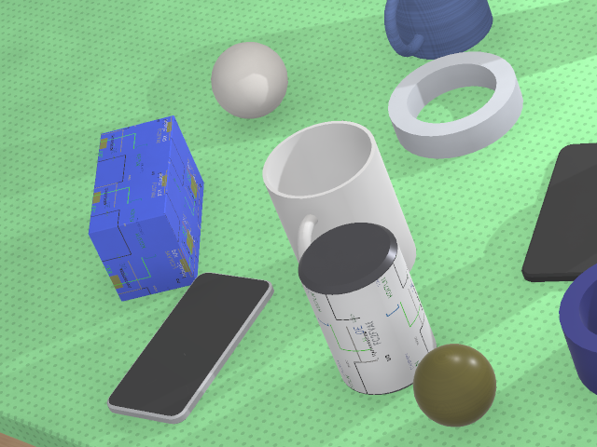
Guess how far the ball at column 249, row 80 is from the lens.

about 6.6ft

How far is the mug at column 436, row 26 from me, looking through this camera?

about 6.6ft

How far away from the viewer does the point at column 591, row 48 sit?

about 6.5ft

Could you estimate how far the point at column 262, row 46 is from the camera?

about 6.7ft

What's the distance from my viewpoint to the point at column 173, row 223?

about 6.2ft

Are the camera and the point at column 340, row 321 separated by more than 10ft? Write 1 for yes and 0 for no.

0

